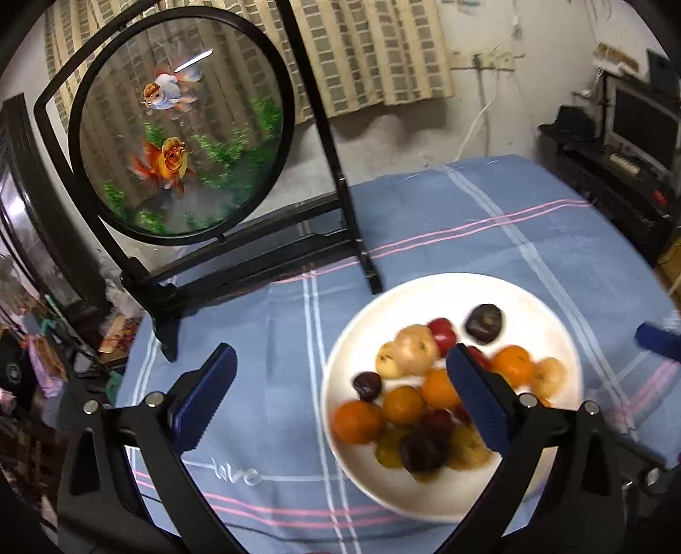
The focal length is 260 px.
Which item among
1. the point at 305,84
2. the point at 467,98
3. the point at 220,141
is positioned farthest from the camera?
the point at 467,98

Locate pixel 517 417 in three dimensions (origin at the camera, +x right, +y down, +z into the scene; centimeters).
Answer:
(5.7, 4.7, 5.9)

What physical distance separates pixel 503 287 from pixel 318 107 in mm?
284

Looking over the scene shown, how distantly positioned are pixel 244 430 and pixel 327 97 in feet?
2.766

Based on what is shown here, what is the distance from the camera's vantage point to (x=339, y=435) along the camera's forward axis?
188 millimetres

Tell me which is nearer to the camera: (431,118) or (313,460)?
(313,460)

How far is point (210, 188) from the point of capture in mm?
275

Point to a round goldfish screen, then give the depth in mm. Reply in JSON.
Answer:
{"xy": [181, 132], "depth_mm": 221}

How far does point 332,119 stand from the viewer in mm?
818

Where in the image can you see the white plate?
[430, 503]

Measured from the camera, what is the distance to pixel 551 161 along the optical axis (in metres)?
0.949

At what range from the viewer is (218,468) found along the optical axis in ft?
0.675

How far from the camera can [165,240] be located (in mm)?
298

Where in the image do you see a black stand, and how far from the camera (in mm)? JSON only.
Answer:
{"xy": [238, 264], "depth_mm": 354}

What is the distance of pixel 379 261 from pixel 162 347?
0.364 m

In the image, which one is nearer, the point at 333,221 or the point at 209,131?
the point at 209,131

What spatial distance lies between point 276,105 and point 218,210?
0.146m

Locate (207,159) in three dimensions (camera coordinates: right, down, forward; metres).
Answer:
(-0.152, -0.127, 0.252)

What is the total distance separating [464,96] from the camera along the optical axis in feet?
2.497

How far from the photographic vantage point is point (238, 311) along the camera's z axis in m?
0.371
